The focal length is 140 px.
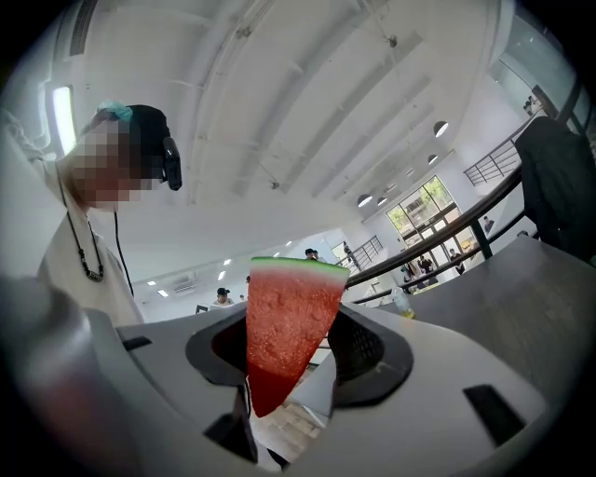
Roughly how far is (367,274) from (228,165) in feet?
9.391

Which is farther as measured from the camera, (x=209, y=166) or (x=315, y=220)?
(x=315, y=220)

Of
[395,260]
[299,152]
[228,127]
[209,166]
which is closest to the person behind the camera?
[395,260]

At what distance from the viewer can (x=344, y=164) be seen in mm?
4130

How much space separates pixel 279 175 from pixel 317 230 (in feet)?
6.770

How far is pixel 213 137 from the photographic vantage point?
5.795 ft

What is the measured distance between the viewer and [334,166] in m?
4.287

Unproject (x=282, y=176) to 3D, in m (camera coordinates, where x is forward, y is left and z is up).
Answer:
(3.631, 0.406, 1.567)

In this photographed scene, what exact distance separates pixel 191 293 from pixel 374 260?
350.79 inches

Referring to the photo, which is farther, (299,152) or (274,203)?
(274,203)

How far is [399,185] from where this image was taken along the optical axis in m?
5.337

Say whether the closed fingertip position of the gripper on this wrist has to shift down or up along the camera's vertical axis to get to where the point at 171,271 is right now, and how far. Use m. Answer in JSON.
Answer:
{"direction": "down", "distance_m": 0.540}

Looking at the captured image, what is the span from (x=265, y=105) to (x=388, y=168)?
5684mm

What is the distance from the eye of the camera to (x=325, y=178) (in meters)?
4.701

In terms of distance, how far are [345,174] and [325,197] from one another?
1210mm

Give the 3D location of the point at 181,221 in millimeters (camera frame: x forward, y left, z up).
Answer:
(2197, 2186, 249)

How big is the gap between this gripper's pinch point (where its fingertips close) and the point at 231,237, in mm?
2942

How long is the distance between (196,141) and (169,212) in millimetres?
1500

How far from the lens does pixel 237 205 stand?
3.155 meters

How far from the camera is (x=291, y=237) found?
12.243 ft

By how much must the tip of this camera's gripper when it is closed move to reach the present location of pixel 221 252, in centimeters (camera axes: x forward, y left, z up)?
(233.4, 142.7, -29.3)

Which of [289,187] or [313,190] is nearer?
[289,187]

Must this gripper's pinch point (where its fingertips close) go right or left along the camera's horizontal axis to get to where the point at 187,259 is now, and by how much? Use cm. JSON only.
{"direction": "left", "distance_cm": 185.4}

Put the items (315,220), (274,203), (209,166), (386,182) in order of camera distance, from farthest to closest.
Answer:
(386,182)
(315,220)
(274,203)
(209,166)

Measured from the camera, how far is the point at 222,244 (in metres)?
2.527

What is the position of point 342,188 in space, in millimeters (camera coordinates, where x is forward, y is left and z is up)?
(5509, -1836, 1893)

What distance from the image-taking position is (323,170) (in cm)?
422.8
